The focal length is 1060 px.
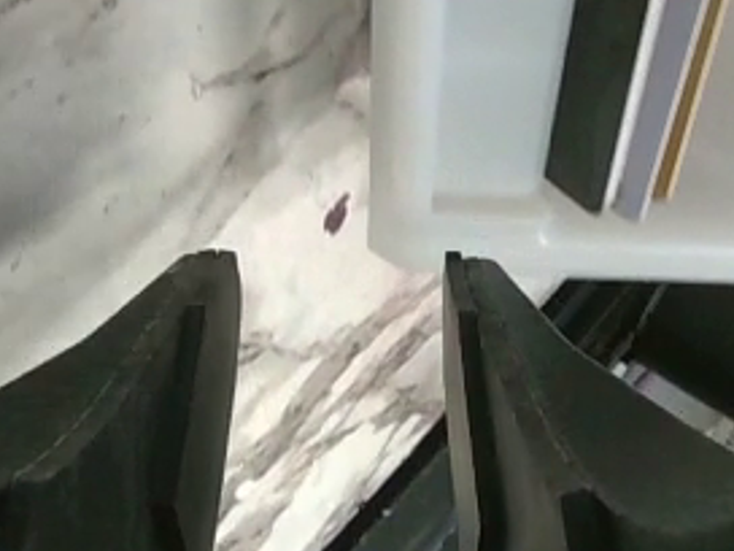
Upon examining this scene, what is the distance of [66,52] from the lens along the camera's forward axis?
13.9 centimetres

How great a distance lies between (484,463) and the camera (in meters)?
0.11

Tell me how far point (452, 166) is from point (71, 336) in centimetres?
6.7

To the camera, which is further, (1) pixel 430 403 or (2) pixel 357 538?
(2) pixel 357 538

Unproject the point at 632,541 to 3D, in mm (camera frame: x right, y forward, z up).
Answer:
(12, 48, -12)

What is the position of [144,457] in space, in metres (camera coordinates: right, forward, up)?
(-0.020, 0.096, -0.016)

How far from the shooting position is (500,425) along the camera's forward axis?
0.310 ft

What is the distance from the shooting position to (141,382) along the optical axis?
98 mm

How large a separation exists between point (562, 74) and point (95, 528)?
0.10 meters

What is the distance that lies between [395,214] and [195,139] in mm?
35

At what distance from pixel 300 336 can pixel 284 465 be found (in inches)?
1.85

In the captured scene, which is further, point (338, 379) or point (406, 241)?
point (338, 379)

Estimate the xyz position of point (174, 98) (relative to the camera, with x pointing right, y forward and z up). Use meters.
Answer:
(-0.030, 0.161, 0.027)

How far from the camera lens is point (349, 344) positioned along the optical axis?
0.866 feet

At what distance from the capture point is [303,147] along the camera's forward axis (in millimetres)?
198

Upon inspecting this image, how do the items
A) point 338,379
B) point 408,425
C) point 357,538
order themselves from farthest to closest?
point 357,538, point 408,425, point 338,379

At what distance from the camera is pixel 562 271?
0.18 m

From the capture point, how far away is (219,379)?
0.13 meters

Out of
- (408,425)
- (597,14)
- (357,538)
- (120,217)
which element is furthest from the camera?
(357,538)

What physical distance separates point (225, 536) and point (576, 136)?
149 mm

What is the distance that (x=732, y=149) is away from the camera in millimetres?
189

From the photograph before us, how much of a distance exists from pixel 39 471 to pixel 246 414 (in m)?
0.17

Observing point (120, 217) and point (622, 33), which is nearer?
point (622, 33)
